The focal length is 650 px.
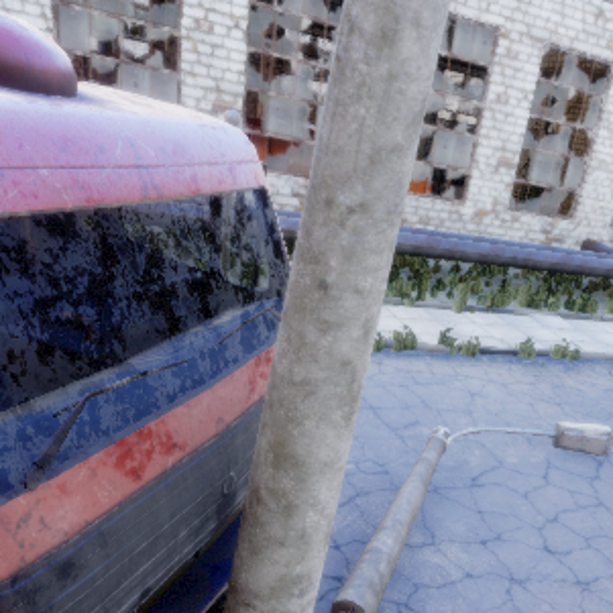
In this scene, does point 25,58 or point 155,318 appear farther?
point 155,318

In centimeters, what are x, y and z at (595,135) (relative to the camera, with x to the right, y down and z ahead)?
(1017, -591, 2290)

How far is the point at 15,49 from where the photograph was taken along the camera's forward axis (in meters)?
3.34

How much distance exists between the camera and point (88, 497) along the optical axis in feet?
8.95

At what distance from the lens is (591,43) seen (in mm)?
21798

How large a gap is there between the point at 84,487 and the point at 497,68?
21480 mm

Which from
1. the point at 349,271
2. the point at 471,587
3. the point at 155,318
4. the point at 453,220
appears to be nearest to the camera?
the point at 349,271

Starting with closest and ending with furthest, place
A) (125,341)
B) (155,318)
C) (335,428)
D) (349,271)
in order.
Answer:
(349,271) < (335,428) < (125,341) < (155,318)

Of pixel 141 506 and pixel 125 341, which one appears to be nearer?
pixel 141 506

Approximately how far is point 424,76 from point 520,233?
2176cm

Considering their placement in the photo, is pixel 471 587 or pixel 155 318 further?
pixel 471 587

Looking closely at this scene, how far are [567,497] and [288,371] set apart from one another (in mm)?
6095

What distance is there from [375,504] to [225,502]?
3.86 meters

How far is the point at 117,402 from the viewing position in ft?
10.1

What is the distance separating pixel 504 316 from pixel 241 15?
1053 centimetres

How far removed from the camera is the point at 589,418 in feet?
33.8

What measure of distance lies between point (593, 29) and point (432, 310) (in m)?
12.4

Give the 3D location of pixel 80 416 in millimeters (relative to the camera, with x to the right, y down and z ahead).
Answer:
(-904, 480, 2884)

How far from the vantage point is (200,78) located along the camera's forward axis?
19855mm

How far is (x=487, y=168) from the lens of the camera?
2225 cm

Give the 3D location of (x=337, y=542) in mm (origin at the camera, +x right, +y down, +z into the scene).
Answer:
(297, 2402, 6381)

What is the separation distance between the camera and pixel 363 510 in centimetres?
701

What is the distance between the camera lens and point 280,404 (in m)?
3.08
